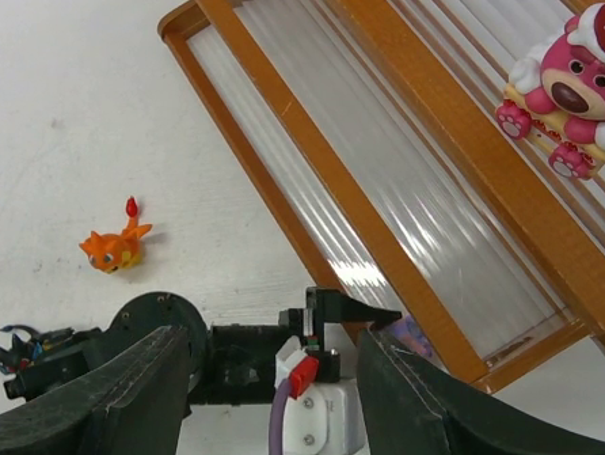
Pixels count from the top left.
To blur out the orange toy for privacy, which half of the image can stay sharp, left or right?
Right

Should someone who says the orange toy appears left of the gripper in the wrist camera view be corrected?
No

